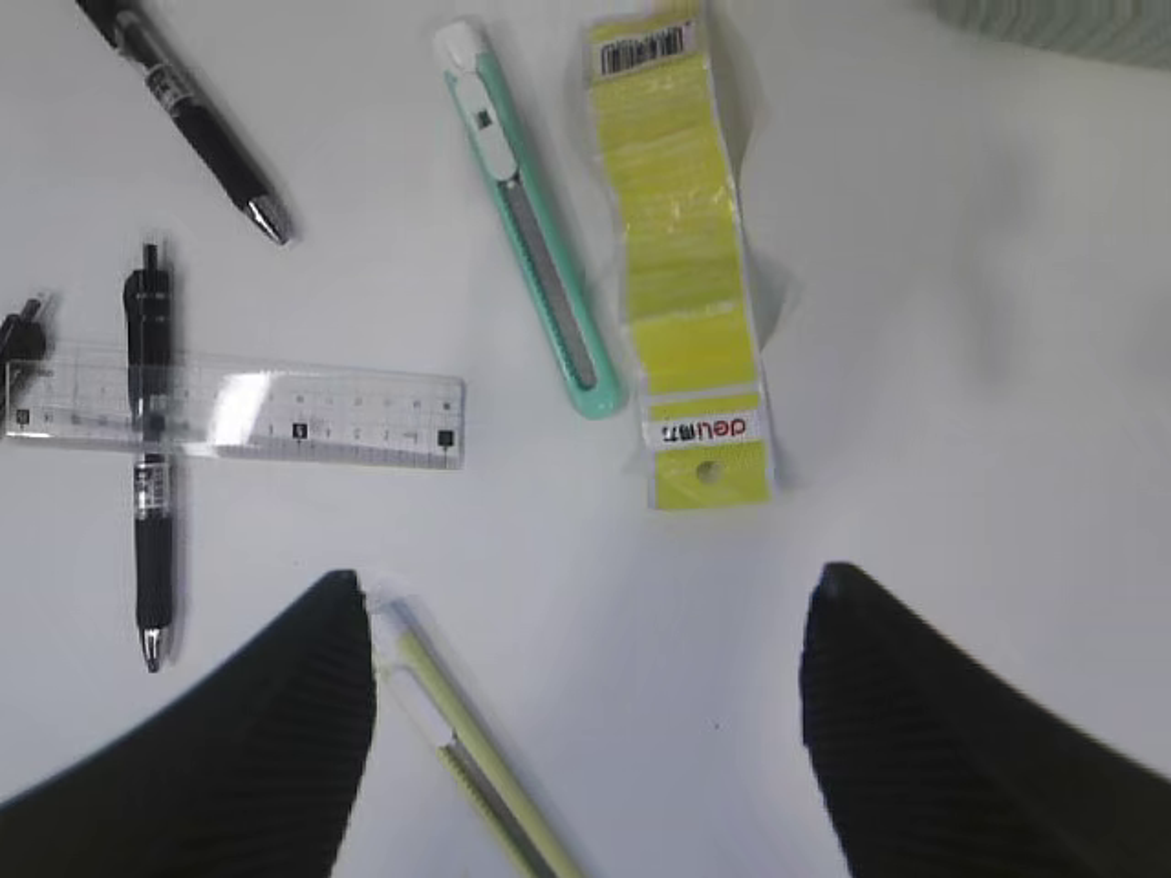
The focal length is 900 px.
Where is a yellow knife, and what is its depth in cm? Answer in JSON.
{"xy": [469, 750], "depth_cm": 28.9}
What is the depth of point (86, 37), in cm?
31.9
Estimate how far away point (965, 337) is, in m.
0.26
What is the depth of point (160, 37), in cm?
31.2
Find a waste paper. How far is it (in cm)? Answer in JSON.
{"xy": [681, 256], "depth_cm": 26.8}
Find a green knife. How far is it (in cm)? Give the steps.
Location: (533, 236)
Opposite edges: (505, 229), (551, 211)
Span in pixels = sqrt((551 - 505)**2 + (229 - 211)**2) = 49 px
Physical span ~ 1.5 cm
Depth = focal length * physical span / span in pixels = 900 * 1.5 / 49 = 27.6 cm
